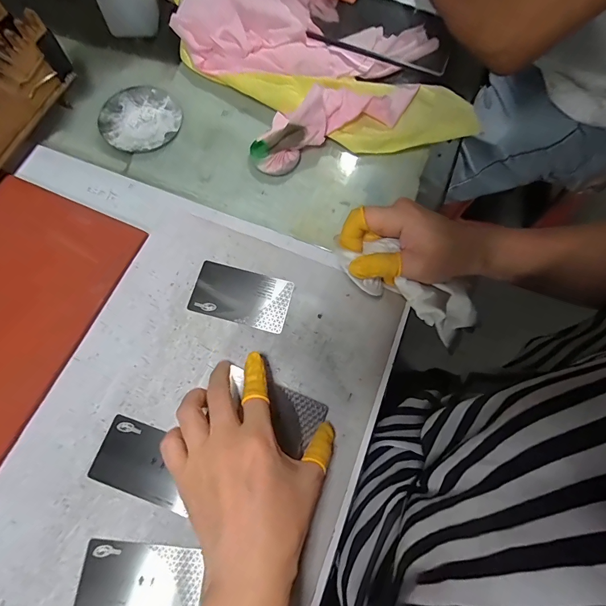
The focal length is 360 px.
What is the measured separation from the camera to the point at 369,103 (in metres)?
0.373

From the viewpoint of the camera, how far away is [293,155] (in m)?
0.374

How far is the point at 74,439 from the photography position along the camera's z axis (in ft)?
0.949

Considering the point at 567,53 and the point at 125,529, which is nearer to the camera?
the point at 125,529

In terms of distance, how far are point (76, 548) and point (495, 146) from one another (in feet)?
2.306

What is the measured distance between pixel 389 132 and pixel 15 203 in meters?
0.376

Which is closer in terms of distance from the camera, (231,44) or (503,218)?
(231,44)

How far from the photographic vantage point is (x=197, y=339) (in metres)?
0.317

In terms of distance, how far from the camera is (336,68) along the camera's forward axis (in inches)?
15.75

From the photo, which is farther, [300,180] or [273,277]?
[300,180]

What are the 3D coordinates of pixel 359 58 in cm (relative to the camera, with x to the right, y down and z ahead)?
(6.3, -27.3, 40.2)

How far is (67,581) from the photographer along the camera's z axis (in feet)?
0.861

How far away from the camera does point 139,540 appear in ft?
0.886

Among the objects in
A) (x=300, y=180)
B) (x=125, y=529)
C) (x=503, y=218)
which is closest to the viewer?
(x=125, y=529)

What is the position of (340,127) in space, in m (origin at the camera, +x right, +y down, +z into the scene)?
(0.040, -0.183, 0.375)

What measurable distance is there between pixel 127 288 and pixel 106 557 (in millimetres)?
211

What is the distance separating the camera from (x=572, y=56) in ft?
1.613

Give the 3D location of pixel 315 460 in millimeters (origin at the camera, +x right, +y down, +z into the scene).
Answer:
(9, 111, 252)

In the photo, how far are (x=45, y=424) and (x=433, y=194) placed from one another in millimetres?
623

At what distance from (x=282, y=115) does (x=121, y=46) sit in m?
0.218

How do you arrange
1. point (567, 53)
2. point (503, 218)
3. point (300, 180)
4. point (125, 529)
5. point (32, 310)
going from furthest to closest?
point (503, 218), point (567, 53), point (300, 180), point (32, 310), point (125, 529)

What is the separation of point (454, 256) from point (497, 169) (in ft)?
1.364

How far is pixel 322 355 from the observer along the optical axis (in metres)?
0.316
